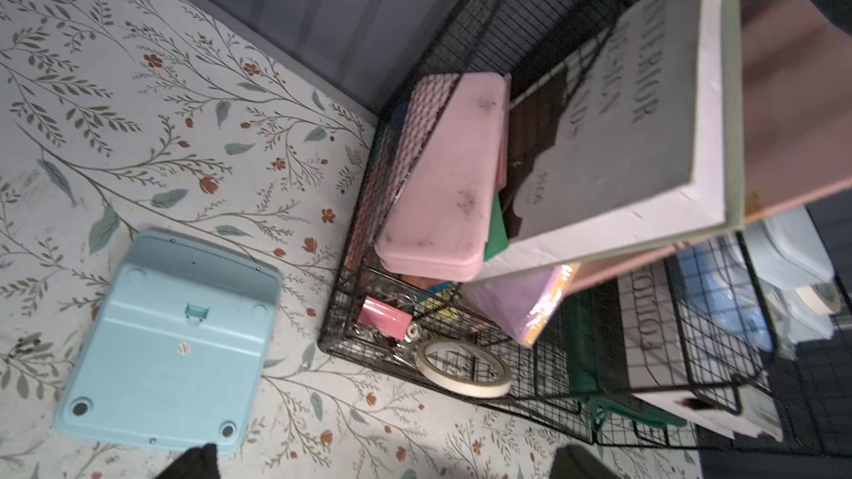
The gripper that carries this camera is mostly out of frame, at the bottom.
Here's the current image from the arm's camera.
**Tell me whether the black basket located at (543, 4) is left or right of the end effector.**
right

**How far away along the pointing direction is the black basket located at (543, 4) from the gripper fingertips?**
0.341 m

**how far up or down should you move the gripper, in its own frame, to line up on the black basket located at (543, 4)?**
up 0.142 m

